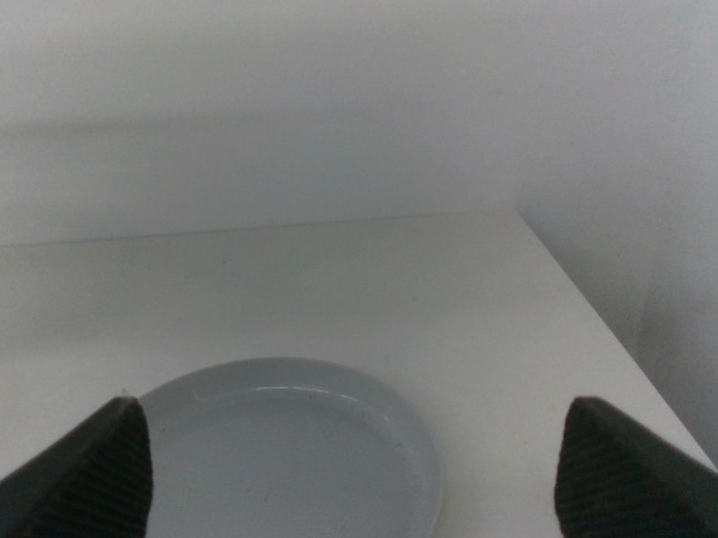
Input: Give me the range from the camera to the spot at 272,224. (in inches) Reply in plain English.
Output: Measured from the camera, the spot at 272,224 is 25.8 inches away.
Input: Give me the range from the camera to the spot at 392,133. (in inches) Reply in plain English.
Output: Measured from the camera, the spot at 392,133 is 24.6 inches away.
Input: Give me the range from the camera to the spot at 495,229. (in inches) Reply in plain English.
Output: Measured from the camera, the spot at 495,229 is 24.9 inches away.
